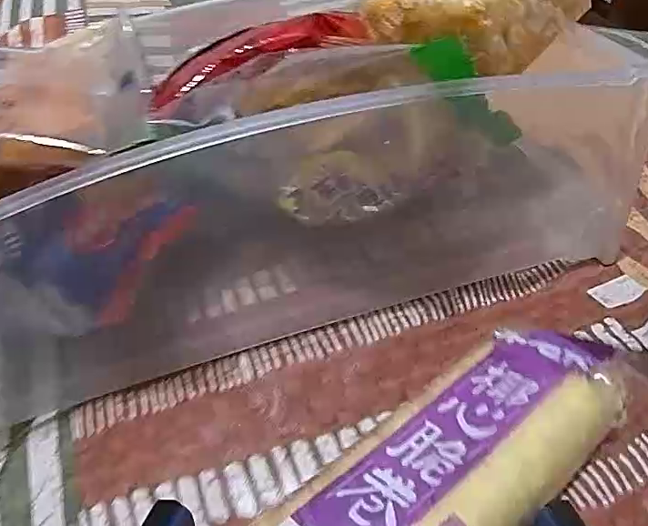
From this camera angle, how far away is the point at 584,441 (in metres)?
0.114

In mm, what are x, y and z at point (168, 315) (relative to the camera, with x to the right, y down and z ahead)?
(-42, 13, 146)

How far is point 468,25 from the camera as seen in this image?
0.137 meters

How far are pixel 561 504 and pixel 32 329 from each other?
5.21 inches

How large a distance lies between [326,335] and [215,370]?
3.5 centimetres

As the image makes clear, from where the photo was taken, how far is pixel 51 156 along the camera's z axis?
0.113 m

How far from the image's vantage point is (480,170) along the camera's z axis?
0.484ft

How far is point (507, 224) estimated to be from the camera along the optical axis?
165mm

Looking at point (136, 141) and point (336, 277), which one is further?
point (336, 277)

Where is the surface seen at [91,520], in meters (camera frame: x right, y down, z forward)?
(-0.063, 0.065, 0.127)

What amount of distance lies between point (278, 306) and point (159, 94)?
0.281ft

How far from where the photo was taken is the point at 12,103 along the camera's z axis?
0.114 meters

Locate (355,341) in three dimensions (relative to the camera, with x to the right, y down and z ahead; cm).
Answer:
(0.9, 2.3, 16.6)

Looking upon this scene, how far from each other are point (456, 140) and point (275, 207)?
48 mm

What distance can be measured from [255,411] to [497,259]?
8.9 cm

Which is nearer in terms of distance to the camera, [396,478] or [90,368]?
[396,478]

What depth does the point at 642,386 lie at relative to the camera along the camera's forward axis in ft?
0.463

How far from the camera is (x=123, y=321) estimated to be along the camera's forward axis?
141mm

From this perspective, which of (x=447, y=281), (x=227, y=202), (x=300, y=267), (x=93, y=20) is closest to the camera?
(x=227, y=202)

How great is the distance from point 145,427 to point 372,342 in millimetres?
71

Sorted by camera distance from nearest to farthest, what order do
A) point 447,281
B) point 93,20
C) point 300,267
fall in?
1. point 300,267
2. point 447,281
3. point 93,20

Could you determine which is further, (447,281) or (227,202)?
(447,281)

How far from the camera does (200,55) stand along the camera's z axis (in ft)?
0.614
